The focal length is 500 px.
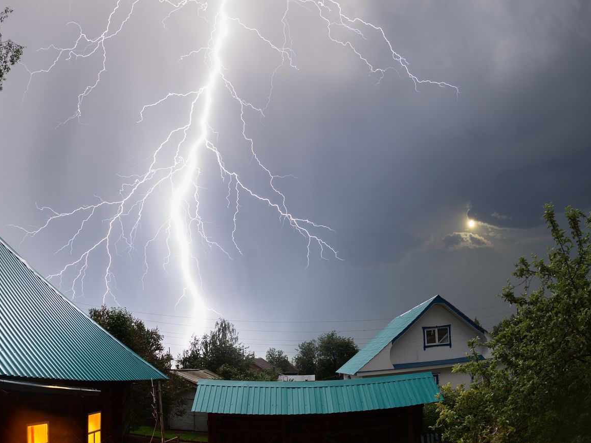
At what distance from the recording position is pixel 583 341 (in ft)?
24.2

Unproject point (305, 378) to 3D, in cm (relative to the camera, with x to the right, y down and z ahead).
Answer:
(72, 1156, 3763)

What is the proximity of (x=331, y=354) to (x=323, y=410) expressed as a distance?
22728mm

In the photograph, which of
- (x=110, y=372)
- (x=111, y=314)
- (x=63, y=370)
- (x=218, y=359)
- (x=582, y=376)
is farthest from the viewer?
(x=218, y=359)

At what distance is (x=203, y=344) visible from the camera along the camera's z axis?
3822 centimetres

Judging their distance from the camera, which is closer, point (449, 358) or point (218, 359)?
point (449, 358)

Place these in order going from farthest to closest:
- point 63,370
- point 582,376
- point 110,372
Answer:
point 110,372 > point 63,370 > point 582,376

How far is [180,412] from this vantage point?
23.8 meters

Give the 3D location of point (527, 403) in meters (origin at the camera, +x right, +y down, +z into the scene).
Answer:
(3.47, 2.71, 7.69)

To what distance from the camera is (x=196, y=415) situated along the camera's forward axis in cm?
2469

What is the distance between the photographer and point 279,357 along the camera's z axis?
4821 centimetres

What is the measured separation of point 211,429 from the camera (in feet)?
39.0

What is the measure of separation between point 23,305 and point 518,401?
9237 millimetres

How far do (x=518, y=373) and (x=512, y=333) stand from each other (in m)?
0.62

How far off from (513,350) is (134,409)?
621 inches

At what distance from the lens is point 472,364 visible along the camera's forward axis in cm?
871

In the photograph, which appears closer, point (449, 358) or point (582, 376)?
point (582, 376)

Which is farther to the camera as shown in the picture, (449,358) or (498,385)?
(449,358)

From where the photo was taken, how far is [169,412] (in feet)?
72.9

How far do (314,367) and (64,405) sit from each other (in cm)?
2897

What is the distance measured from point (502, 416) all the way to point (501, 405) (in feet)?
0.70

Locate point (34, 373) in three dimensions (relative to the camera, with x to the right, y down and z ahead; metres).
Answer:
(-4.06, 2.35, 7.79)

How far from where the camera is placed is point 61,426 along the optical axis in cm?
979
